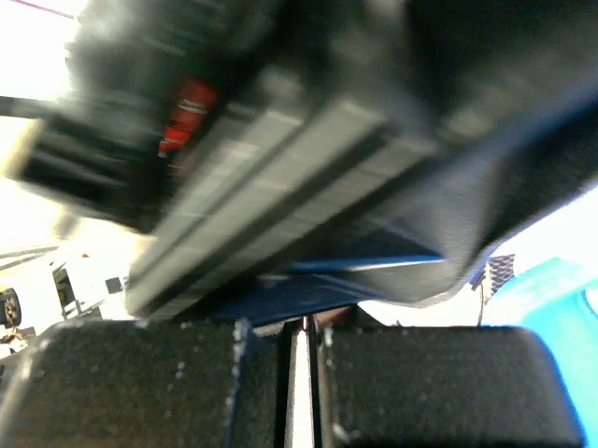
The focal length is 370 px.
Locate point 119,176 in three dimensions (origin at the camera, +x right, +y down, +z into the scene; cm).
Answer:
(-3.1, -0.7, 6.0)

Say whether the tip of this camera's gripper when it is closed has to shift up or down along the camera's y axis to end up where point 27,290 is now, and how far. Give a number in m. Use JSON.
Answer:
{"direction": "down", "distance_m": 0.158}

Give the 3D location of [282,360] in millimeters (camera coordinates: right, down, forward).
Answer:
(-2, 17, 43)

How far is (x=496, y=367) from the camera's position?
0.101ft

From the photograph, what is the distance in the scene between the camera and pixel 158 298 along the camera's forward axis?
69 mm

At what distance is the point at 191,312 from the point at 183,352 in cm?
4.4

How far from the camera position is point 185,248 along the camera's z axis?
0.203ft

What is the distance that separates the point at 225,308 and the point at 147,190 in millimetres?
28

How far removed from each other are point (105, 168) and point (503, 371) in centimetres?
6.1

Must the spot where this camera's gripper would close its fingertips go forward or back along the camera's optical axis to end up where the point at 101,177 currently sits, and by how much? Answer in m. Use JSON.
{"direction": "back", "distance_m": 0.089}

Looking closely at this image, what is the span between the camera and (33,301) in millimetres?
847

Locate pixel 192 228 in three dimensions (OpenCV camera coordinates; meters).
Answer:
(-0.018, 0.002, 0.060)

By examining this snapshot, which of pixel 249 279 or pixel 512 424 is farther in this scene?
pixel 249 279

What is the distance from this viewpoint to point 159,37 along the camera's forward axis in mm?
46

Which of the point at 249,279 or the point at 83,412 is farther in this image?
the point at 249,279

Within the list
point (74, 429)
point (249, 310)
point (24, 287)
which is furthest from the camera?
point (24, 287)

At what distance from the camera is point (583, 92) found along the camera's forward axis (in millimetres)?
43

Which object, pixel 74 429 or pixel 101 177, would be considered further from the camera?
pixel 101 177

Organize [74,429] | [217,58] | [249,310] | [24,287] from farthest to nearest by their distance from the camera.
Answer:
[24,287]
[249,310]
[217,58]
[74,429]

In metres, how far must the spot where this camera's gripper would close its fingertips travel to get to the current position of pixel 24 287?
0.98

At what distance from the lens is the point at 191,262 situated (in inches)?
2.47

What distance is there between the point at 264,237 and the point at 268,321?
0.104 feet

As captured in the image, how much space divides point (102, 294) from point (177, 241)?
784mm

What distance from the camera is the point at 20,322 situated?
83.7cm

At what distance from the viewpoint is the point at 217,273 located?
64 mm

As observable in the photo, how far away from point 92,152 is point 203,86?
23 mm

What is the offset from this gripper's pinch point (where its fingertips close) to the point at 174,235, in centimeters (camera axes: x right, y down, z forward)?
(-2.1, -1.4, -8.7)
